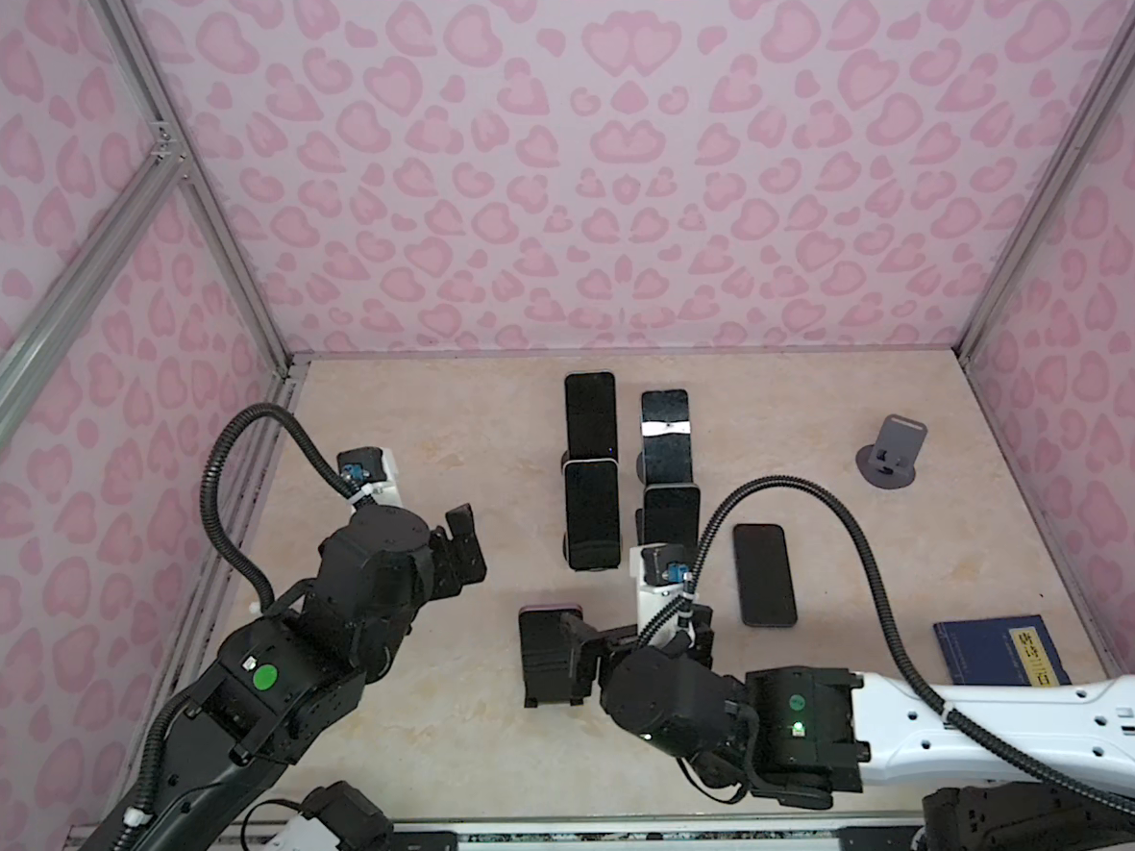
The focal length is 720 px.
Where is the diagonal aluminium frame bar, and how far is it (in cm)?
(159, 168), 89.2 cm
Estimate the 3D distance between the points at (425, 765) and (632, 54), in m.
0.89
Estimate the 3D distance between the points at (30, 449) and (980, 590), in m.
1.13
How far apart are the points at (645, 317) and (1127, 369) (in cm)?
67.2
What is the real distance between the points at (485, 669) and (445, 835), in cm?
18.2
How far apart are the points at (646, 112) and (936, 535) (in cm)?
70.9
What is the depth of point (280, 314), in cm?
119.3
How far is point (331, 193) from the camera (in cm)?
102.6
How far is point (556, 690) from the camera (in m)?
0.84
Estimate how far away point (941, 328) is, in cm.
124.1
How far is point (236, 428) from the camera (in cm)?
45.4
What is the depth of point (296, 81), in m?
0.91
